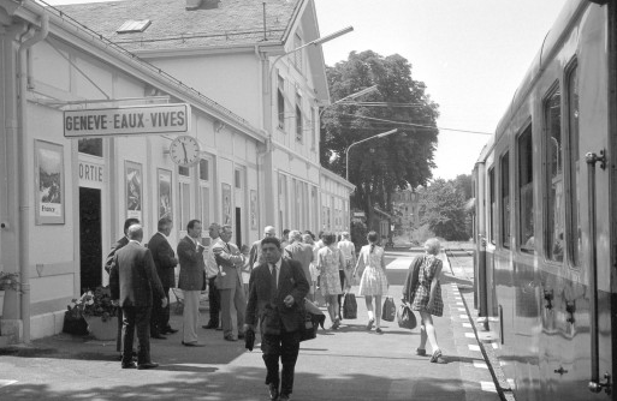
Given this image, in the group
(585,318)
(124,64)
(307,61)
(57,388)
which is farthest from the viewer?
(307,61)

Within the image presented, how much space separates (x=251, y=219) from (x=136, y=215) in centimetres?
960

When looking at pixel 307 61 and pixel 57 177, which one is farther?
pixel 307 61

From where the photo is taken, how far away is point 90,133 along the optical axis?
11.9 m

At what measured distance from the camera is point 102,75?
1435 cm

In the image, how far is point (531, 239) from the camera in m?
5.60

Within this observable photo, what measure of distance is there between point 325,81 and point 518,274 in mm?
33146

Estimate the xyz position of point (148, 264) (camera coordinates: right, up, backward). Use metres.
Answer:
(-1.82, -0.73, -9.36)

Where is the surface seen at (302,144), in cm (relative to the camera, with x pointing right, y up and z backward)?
(-25, 230, -3407)

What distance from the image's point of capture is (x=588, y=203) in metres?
3.29

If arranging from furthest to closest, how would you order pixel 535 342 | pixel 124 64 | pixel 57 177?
pixel 124 64 > pixel 57 177 > pixel 535 342

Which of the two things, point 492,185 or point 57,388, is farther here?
point 492,185

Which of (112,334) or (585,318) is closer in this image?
(585,318)

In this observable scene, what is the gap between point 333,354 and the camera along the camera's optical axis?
426 inches

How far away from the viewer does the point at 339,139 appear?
198 feet

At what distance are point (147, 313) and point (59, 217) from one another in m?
3.66

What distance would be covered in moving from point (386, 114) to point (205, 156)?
39.4m

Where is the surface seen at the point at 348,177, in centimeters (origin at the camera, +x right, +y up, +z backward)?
(267, 158, -5596)

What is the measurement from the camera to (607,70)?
3049mm

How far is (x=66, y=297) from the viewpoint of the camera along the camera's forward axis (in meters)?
12.5

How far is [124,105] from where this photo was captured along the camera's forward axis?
12937 millimetres

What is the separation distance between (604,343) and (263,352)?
5050 millimetres

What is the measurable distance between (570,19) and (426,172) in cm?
5620
